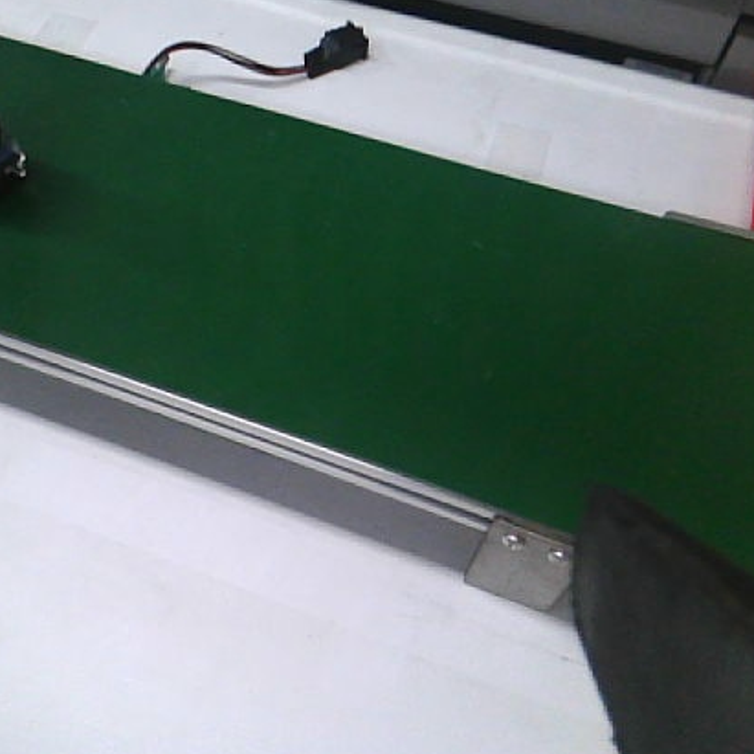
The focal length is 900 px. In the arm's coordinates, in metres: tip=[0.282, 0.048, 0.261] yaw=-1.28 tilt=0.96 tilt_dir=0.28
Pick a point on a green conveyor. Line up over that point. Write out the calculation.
Green conveyor: at (509, 342)
Spot straight below the gripper: below the picture
Error right in the picture ~ 0.086 m
Error up in the picture ~ 0.148 m
Picture right, in the arm's axes = (cos(yaw), sin(yaw)) = (cos(-1.28), sin(-1.28)) = (0.287, -0.958)
Picture up, in the arm's axes = (-sin(yaw), cos(yaw)) = (0.958, 0.287)
Move = error right * picture right + error up * picture up = 0.086 * (0.287, -0.958) + 0.148 * (0.958, 0.287) = (0.166, -0.040) m
Goal = tip + move = (0.282, 0.048) + (0.166, -0.040) = (0.448, 0.008) m
Distance to move = sqrt(0.166**2 + (-0.040)**2) = 0.171 m
Already lined up (within 0.02 m)? 0.171 >= 0.02, so no
